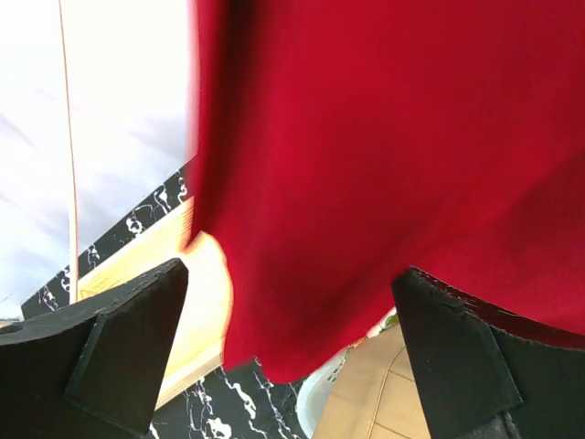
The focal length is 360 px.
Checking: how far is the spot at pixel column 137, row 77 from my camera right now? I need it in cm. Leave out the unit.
49.5
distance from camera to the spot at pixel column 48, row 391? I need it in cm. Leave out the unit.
6.4
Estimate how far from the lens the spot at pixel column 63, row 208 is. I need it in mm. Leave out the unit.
573
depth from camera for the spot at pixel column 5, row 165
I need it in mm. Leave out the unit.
471
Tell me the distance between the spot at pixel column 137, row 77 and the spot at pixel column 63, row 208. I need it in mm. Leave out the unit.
251
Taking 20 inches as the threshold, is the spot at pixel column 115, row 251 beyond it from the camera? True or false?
True
